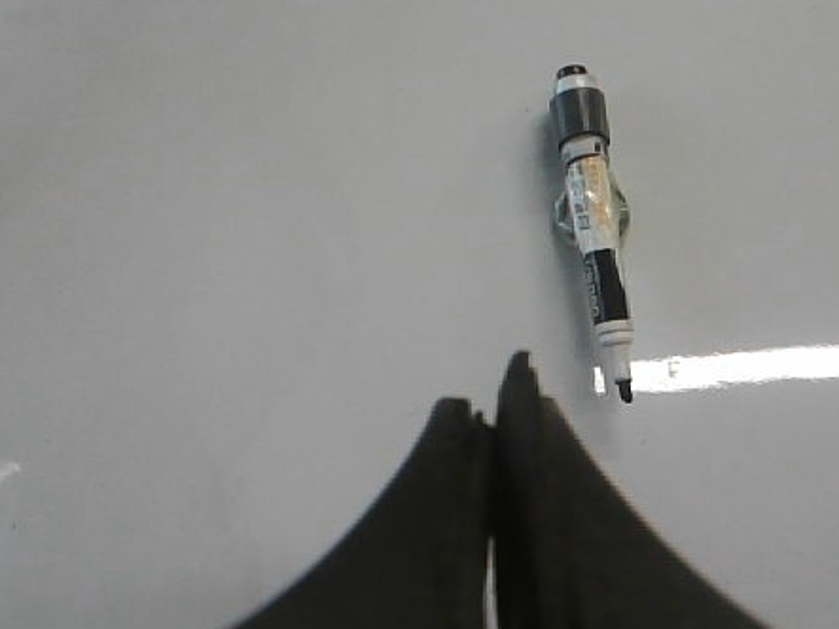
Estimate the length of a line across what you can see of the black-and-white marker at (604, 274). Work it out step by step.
True span ≈ 13.4 cm
Endpoints: (572, 67), (624, 400)
Apparent span = sqrt((624 - 572)^2 + (400 - 67)^2) = 337 px
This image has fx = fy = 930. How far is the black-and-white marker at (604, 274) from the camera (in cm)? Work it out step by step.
Distance from the camera = focal length * true span / apparent span = 930 * 13.4 / 337 = 37.0 cm
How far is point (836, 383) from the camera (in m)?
0.364
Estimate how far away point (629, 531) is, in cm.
8.7
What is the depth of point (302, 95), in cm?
40.2
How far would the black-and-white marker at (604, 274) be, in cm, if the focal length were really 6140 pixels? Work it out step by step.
Distance from the camera = focal length * true span / apparent span = 6140 * 13.4 / 337 = 244.1 cm
